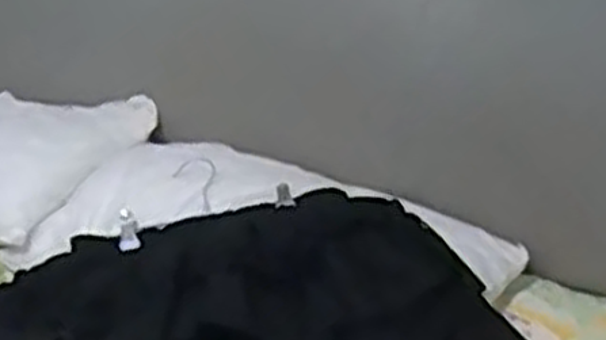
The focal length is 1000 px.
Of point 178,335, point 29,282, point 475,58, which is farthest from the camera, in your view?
point 475,58

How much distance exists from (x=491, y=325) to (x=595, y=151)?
29.4 centimetres

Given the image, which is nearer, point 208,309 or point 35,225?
point 208,309

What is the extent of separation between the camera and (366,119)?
4.065 ft

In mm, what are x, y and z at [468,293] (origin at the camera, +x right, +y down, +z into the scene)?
(160, 119, 960)

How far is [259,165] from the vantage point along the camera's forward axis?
117.6 centimetres

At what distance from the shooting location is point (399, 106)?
1.212 meters

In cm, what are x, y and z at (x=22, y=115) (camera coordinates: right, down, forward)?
(-36.8, -7.1, 130.3)

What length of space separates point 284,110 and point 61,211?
12.81 inches

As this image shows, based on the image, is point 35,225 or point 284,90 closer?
point 35,225

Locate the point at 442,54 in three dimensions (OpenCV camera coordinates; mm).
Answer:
(162, -133, 1171)

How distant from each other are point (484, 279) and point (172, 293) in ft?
1.124

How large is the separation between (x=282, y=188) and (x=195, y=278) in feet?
0.658

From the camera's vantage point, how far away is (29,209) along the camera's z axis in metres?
1.132

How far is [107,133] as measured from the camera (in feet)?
4.101

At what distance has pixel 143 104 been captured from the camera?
1.277m

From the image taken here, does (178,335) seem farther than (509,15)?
No

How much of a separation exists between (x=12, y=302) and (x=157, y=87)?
430mm

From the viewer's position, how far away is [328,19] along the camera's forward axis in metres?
1.250

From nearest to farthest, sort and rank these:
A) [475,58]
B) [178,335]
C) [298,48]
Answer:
1. [178,335]
2. [475,58]
3. [298,48]

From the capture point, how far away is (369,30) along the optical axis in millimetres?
1222

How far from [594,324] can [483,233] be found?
161 millimetres

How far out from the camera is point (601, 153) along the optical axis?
3.719ft
